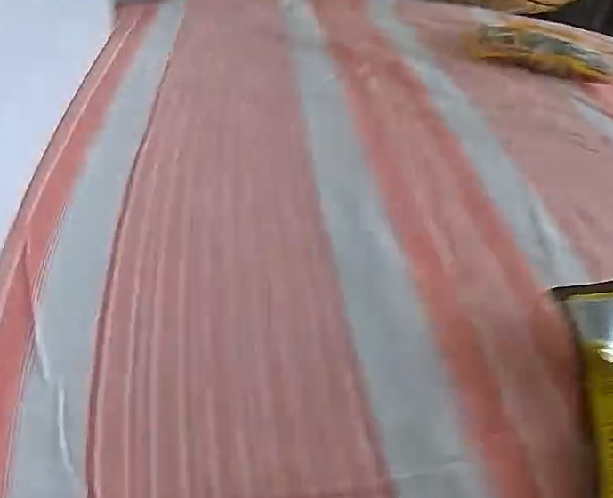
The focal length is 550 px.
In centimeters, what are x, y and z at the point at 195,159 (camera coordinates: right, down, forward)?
(-5.8, -4.8, 28.5)

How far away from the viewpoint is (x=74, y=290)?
0.720ft

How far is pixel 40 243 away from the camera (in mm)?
245

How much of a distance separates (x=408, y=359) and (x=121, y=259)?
0.129 metres

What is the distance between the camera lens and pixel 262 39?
376 mm

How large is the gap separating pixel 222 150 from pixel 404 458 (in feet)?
0.622

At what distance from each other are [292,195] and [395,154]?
0.060 m

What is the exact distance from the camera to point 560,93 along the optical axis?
0.344 m

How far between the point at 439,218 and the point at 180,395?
0.138 m

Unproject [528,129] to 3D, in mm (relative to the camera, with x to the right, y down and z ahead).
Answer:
(119, -72, 290)

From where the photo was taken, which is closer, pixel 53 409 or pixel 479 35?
pixel 53 409

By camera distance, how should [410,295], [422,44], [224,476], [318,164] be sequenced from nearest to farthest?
[224,476]
[410,295]
[318,164]
[422,44]

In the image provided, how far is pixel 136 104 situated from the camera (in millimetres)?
342

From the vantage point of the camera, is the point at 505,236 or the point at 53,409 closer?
the point at 53,409

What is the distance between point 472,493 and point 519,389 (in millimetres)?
46

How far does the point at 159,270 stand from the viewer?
0.225 m

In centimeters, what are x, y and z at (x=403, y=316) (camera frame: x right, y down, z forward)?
(3.6, 2.5, 20.6)

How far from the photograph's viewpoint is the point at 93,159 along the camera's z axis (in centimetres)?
29.6

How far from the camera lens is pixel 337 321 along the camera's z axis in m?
0.204

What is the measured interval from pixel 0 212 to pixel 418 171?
20.5cm

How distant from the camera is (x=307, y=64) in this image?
349 millimetres

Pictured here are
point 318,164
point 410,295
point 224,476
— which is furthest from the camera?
point 318,164

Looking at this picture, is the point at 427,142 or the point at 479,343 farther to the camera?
the point at 427,142
